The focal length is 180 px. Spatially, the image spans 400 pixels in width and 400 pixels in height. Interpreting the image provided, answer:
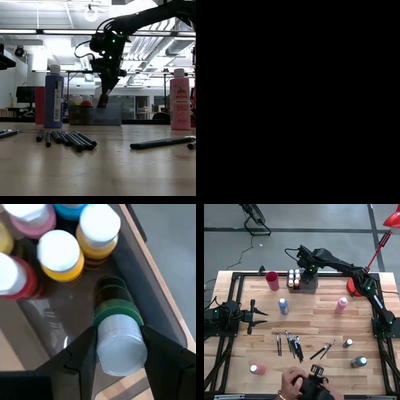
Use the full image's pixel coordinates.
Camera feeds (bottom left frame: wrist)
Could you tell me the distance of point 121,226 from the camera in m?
0.199

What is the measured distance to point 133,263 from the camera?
20.2 centimetres

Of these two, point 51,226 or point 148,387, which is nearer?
point 51,226

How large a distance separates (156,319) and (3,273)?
17.2cm

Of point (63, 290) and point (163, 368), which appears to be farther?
point (63, 290)

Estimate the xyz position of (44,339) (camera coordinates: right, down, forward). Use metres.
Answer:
(-0.065, 0.045, 0.217)

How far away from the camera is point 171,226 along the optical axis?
112.3cm

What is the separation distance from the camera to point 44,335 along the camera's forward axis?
0.711ft

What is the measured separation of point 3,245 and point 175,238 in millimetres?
1209

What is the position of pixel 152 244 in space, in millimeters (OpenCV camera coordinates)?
(350, -371, 1115)

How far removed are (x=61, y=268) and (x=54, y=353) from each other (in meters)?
0.138

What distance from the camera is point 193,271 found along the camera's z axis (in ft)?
3.760

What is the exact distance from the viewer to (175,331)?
0.705 feet

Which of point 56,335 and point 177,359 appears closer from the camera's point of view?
point 177,359

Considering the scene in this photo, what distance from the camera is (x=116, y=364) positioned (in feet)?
0.291

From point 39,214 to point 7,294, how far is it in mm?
57

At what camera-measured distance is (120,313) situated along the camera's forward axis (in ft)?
0.340
